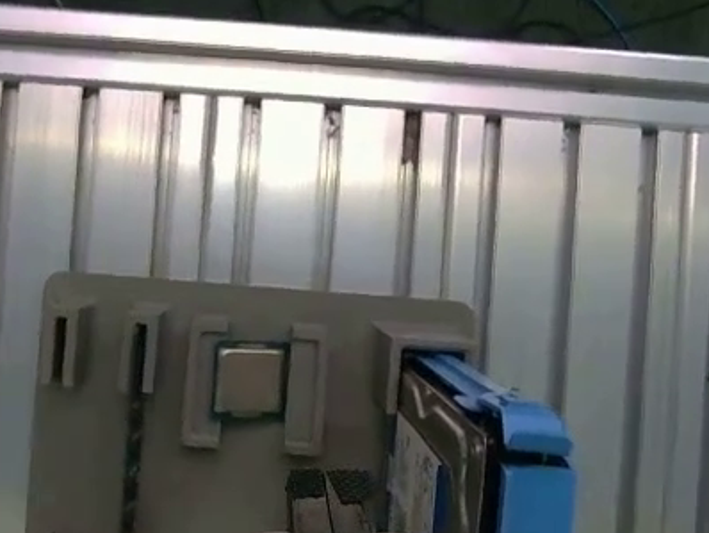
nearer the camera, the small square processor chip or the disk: The disk
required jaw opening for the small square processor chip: 0.031 m
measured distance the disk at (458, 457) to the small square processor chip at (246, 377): 0.135 m
